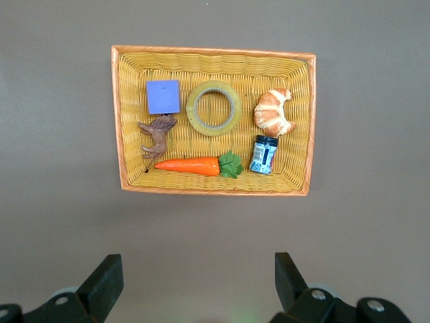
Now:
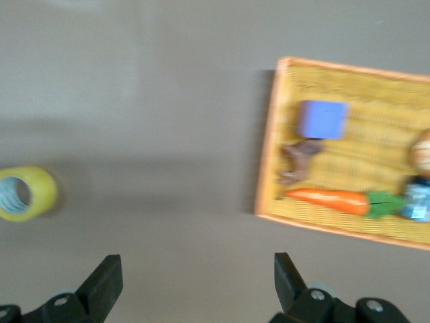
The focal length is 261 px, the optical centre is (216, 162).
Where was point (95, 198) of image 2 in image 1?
out of view
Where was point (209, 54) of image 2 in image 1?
[61, 50]
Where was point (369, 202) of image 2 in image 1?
[219, 164]
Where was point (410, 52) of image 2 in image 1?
[237, 27]
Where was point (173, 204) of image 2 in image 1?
[59, 191]
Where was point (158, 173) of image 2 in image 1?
[39, 166]
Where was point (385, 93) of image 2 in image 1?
[217, 66]
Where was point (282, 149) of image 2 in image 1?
[141, 128]
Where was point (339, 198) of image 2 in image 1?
[197, 163]
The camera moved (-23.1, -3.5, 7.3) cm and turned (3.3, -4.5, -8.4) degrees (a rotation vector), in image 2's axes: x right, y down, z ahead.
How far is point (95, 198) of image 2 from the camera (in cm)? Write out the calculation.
Same point in image 1: out of view, so can't triangulate
Depth by eye ≈ 54.9 cm
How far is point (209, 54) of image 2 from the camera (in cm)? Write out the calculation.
Same point in image 1: (61, 50)
Lens distortion: small
Without the rotation = (61, 50) rotated by (-3.3, 4.5, 8.4) degrees = (106, 53)
Shift in x = 106 − 209 = -103 px
Pixels from centre = 106 − 216 = -110 px
Depth = (focal length × move right − pixels from centre × move ahead) ÷ shift = (261 × (-23.1) − (-110) × 7.3) ÷ (-103) = (-6029.1 − (-803)) ÷ (-103) = -5226.1 ÷ (-103) = 50.7 cm
